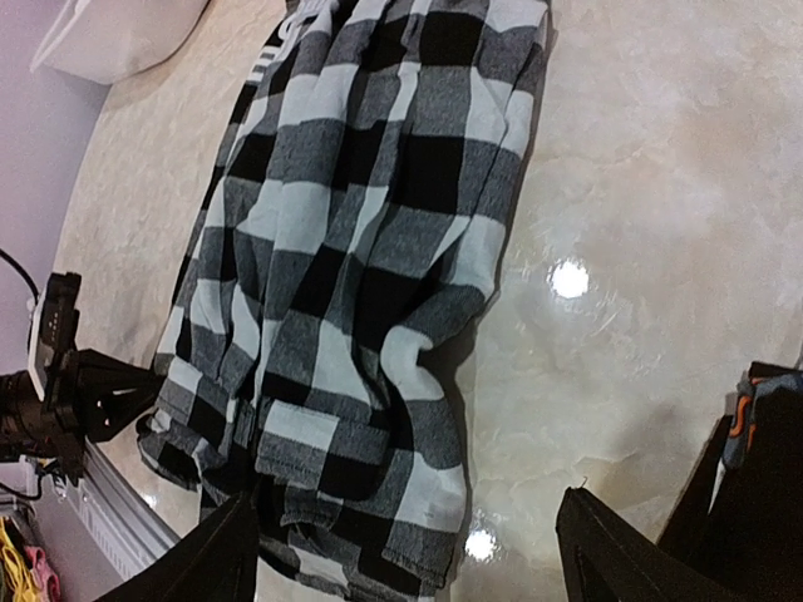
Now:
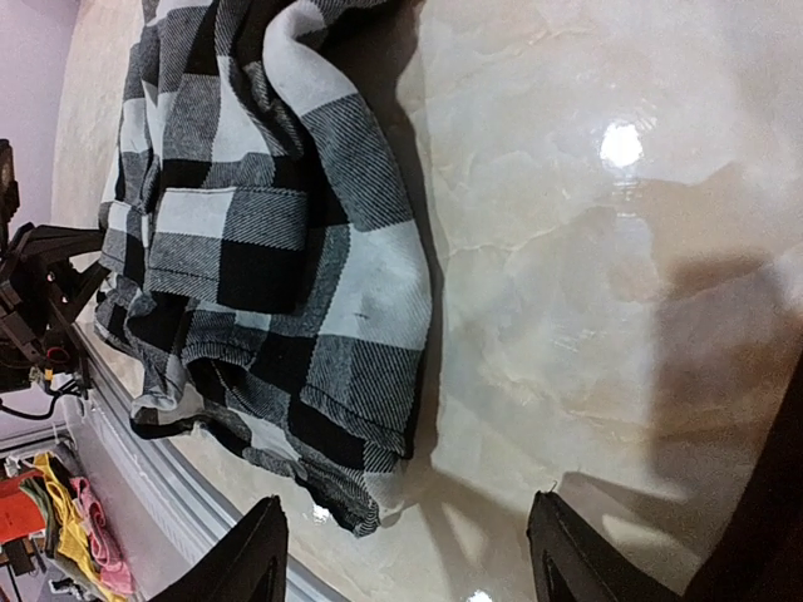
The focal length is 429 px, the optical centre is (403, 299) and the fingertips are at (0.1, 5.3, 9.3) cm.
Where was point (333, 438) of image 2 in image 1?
[399, 578]
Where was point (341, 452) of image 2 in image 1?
[404, 585]
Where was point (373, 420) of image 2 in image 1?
[431, 570]
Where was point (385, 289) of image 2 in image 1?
[443, 500]
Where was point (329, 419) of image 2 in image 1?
[404, 569]
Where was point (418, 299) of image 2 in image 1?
[460, 506]
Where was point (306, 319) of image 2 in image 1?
[378, 504]
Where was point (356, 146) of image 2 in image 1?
[439, 425]
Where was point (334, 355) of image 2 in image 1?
[408, 534]
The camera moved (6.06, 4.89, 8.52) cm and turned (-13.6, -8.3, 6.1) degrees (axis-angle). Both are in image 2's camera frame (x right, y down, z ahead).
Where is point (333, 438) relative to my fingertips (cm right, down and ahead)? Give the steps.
Same point in image 1: (399, 578)
Lens distortion: large, but it mostly cancels out here
Without the rotation = (399, 578) rotated by (13.6, 8.3, -6.1) degrees = (480, 449)
Shift in x = 480 - 333 = 147 px
Pixels from centre = 480 - 403 = 77 px
Depth = (focal length * move right - pixels from centre * move ahead) / shift = (429 * 6.06 - 77 * 8.52) / 147 = (2599.74 - 656.04) / 147 = 1943.7 / 147 = 13.2 cm
Right of the camera ≈ -2.3 cm
Down from the camera ≈ 4.5 cm
From the fingertips = (right, down, depth) - fingertips = (-2.3, 4.5, 13.2) - (0.1, 5.3, 9.3) = (-2.4, -0.8, 3.9) cm
Is that point where the fingertips would close? no
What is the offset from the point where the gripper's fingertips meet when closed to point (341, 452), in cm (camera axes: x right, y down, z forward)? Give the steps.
Same point in image 1: (404, 585)
Lens distortion: large, but it mostly cancels out here
Without the rotation = (404, 585) rotated by (13.6, 8.3, -6.1) degrees = (485, 454)
Shift in x = 485 - 341 = 144 px
Pixels from centre = 485 - 403 = 82 px
Depth = (focal length * move right - pixels from centre * move ahead) / shift = (429 * 6.06 - 82 * 8.52) / 144 = (2599.74 - 698.64) / 144 = 1901.1 / 144 = 13.2 cm
Right of the camera ≈ -2.0 cm
Down from the camera ≈ 4.9 cm
From the fingertips = (right, down, depth) - fingertips = (-2.0, 4.9, 13.2) - (0.1, 5.3, 9.3) = (-2.1, -0.4, 3.9) cm
Is that point where the fingertips would close? no
